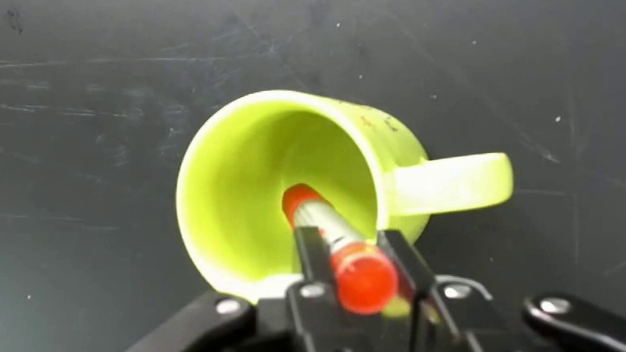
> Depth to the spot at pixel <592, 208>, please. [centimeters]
Approximately 26.9 centimeters.
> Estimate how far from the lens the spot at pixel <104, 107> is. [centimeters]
Approximately 36.3 centimeters.
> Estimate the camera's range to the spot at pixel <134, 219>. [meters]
Approximately 0.361 meters.
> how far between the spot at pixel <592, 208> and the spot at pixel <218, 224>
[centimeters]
Approximately 16.2 centimeters.
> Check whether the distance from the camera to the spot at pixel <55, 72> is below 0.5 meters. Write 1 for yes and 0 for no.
1
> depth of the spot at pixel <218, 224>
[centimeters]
Approximately 24.6 centimeters.
